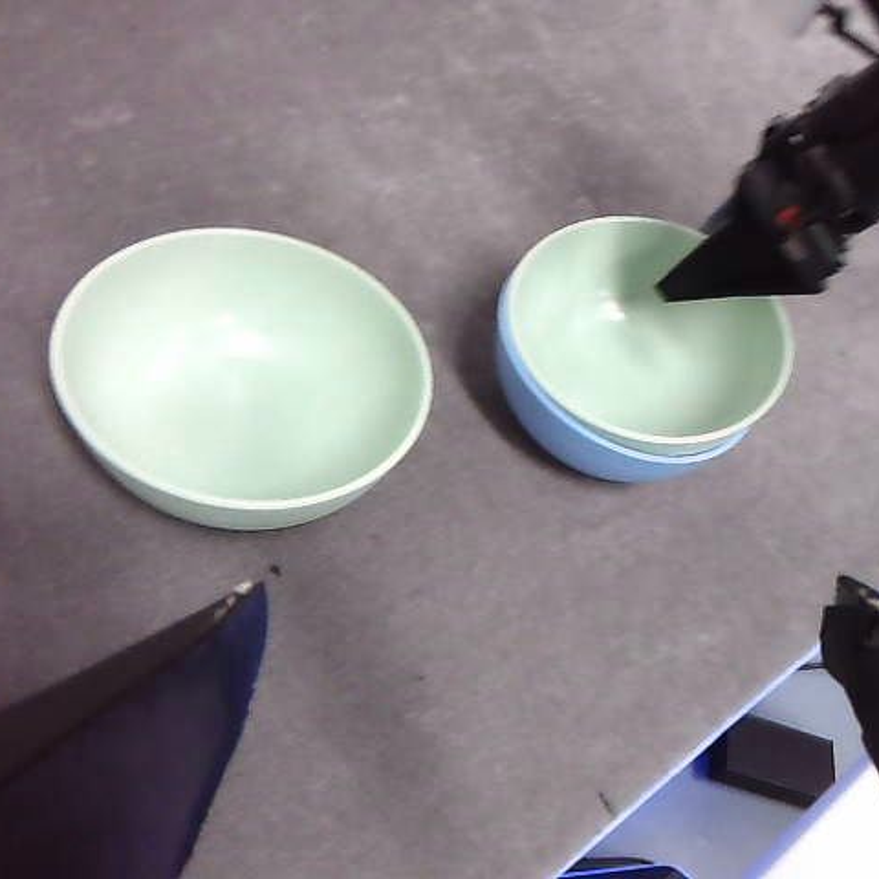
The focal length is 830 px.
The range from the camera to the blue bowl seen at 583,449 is 38.0 cm.
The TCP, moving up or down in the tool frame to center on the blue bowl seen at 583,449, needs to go 6.5 cm down.
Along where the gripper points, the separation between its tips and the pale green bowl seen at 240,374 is 24.8 cm.
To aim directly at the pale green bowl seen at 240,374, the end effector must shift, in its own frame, down.
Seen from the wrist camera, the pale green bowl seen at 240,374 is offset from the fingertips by 13.9 cm left.
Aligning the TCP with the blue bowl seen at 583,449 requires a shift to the right.
